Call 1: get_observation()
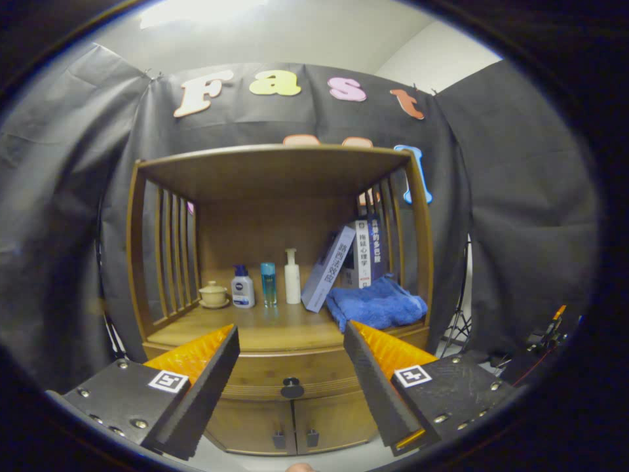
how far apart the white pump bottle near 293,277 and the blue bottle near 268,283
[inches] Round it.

About 3 in

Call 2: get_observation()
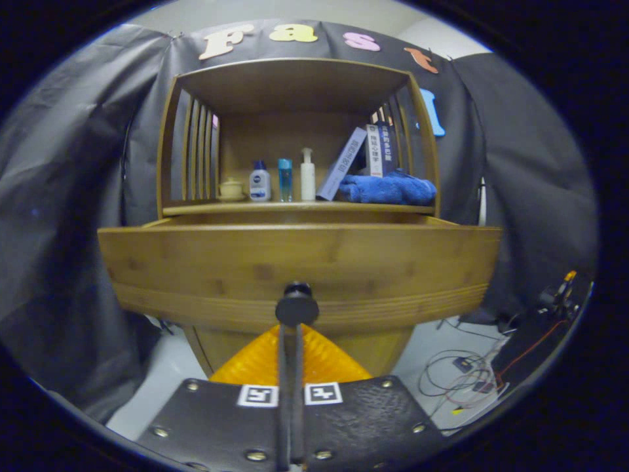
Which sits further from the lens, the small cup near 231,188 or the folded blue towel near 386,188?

The small cup

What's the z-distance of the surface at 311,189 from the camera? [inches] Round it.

About 25 in

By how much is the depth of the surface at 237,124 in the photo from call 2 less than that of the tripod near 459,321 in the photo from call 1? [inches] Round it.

14 in

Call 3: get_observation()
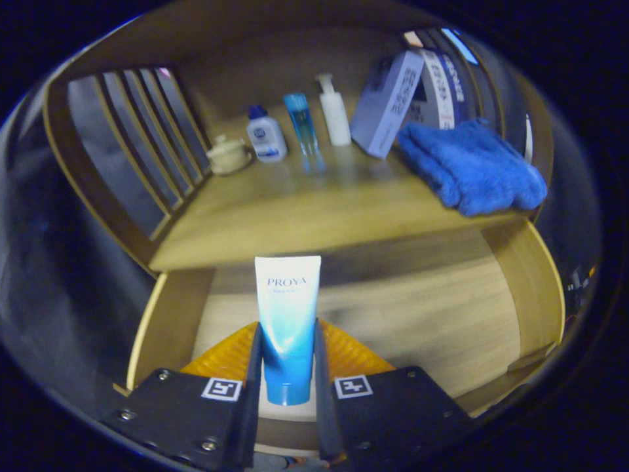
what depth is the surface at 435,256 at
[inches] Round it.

About 12 in

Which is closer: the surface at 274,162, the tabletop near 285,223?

The tabletop near 285,223

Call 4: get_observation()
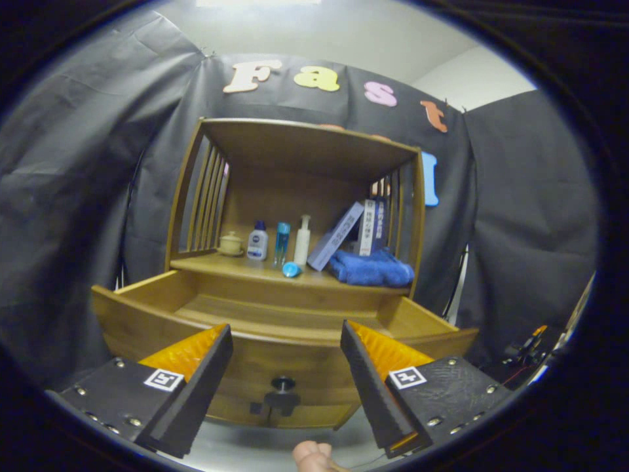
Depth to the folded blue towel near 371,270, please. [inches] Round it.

About 17 in

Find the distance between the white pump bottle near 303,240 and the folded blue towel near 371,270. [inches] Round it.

About 13 in

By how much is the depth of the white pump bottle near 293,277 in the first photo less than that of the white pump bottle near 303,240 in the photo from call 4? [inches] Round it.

4 in

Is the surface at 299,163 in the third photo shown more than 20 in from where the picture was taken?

No

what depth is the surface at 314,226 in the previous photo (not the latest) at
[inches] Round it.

About 9 in

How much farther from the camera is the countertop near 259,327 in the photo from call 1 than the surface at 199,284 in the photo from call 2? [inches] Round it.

10 in

